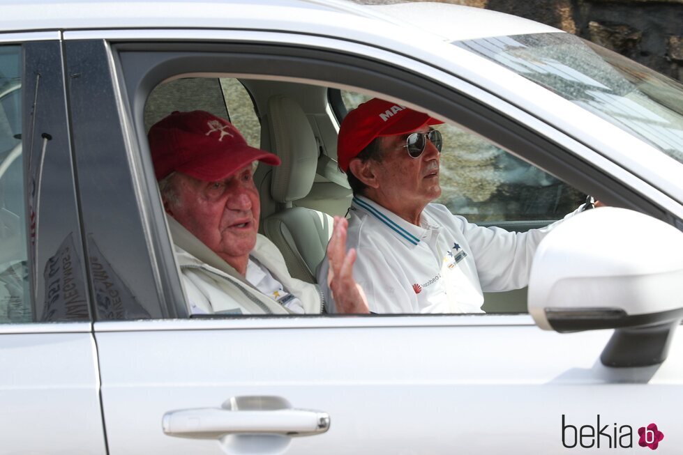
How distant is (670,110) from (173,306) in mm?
1373

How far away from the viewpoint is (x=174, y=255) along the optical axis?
11.2ft

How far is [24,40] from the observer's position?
10.8 feet

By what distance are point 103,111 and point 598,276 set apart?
104 cm

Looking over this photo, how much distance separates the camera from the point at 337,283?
13.3 ft

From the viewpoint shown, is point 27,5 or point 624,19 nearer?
point 27,5

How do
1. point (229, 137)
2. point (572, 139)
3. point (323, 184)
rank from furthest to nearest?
point (323, 184) → point (229, 137) → point (572, 139)

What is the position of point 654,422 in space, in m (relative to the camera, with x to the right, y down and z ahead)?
(0.52, 0.32, 2.96)

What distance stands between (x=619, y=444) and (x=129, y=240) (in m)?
0.94

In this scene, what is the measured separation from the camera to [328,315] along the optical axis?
3287mm

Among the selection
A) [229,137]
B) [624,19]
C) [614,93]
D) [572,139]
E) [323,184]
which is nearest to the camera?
[572,139]

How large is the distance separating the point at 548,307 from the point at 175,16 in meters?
1.02

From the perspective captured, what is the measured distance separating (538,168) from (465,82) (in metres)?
0.21

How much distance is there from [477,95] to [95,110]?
69 centimetres

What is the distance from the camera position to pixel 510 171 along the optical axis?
8555 mm

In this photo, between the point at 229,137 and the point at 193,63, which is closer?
the point at 193,63

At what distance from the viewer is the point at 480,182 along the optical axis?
29.6 ft

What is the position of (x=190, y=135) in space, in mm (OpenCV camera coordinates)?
(-380, -231, 4488)

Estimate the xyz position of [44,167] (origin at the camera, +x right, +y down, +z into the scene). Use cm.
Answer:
(-54, -11, 324)

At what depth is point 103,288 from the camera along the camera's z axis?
321 cm

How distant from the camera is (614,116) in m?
3.46

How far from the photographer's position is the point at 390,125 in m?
5.12

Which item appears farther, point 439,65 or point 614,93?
point 614,93
